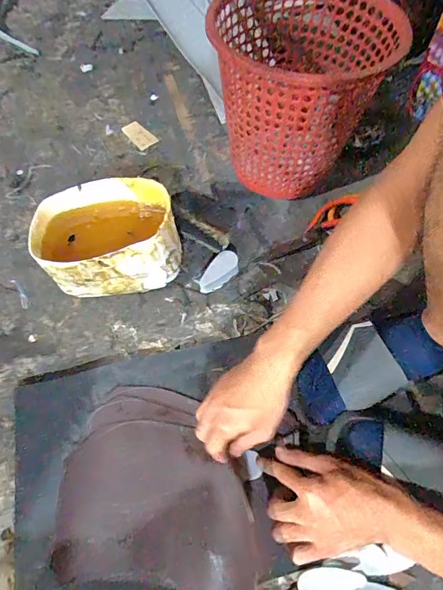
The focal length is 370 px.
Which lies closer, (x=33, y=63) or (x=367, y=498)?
(x=367, y=498)

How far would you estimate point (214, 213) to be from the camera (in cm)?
62.4

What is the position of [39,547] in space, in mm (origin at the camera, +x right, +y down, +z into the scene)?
(-213, 296, 436)

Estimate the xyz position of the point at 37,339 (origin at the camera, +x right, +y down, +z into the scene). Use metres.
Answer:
(-0.279, 0.068, 0.566)

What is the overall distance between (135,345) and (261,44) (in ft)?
1.681

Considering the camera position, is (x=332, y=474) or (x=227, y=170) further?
(x=227, y=170)

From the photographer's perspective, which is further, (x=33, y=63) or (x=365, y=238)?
(x=33, y=63)

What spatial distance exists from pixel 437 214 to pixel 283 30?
49.3cm

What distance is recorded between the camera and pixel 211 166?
2.316 ft

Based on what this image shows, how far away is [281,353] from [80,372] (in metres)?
0.306

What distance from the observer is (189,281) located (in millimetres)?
597

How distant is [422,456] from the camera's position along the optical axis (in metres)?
0.405

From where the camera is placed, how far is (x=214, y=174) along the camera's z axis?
69.9cm

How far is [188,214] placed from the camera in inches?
24.01

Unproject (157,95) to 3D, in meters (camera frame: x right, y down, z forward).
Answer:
(-0.140, -0.435, 0.815)

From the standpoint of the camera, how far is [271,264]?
59.7 centimetres

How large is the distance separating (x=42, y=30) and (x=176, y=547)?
3.913 ft

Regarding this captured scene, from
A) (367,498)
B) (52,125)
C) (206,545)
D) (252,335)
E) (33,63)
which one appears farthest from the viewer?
(33,63)

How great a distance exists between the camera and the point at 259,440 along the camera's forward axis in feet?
1.360

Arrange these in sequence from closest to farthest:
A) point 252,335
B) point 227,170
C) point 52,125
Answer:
point 252,335 → point 227,170 → point 52,125

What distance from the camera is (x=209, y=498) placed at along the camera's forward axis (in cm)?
45.0

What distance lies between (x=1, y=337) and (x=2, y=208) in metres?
0.270

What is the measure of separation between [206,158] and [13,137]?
43.2 centimetres
